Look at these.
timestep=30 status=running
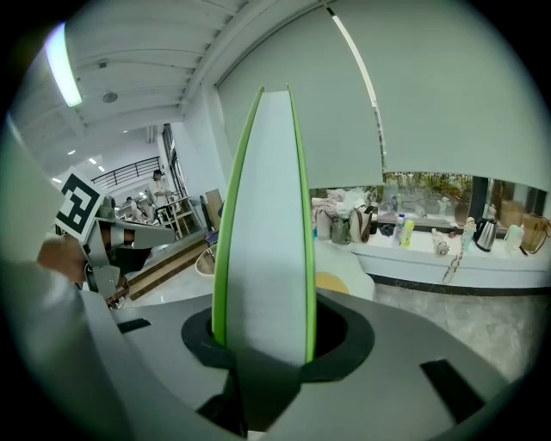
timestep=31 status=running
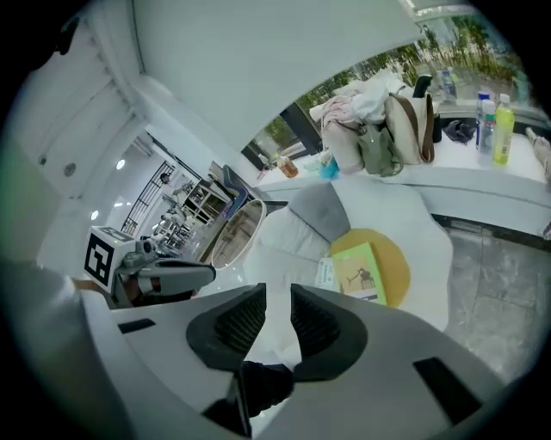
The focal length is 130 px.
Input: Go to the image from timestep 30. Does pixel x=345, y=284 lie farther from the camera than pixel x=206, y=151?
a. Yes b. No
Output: b. No
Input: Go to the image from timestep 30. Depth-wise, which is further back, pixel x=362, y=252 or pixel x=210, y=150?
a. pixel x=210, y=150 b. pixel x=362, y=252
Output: a. pixel x=210, y=150
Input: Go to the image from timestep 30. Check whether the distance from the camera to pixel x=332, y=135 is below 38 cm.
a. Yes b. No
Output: b. No
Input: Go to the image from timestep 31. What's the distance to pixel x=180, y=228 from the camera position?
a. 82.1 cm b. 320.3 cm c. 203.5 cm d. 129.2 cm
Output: b. 320.3 cm
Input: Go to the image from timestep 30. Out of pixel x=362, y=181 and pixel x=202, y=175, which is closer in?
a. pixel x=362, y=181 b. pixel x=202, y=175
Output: a. pixel x=362, y=181
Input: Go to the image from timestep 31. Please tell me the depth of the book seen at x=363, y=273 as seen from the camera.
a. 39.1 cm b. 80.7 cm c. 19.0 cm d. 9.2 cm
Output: a. 39.1 cm
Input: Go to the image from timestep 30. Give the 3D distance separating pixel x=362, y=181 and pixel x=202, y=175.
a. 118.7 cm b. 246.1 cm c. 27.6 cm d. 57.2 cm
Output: b. 246.1 cm
